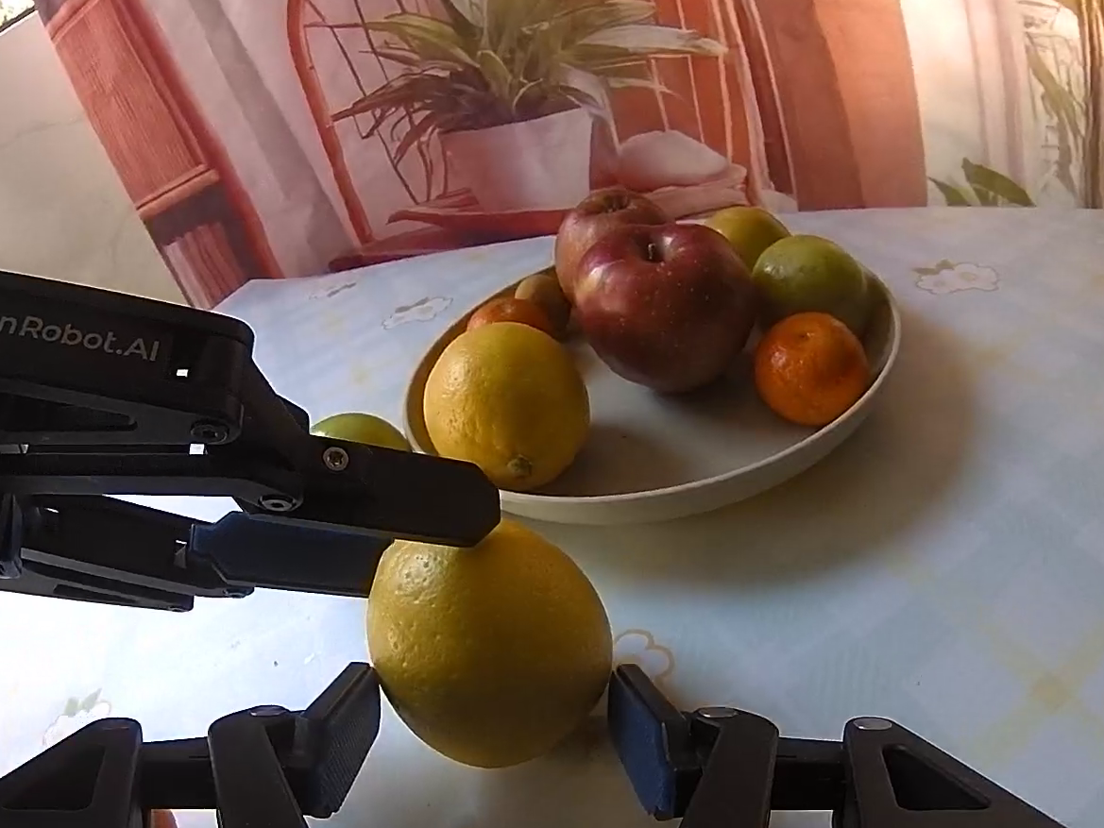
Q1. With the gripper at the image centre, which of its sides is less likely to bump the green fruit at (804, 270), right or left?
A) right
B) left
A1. B) left

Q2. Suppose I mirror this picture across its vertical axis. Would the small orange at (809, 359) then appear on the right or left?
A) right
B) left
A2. B) left

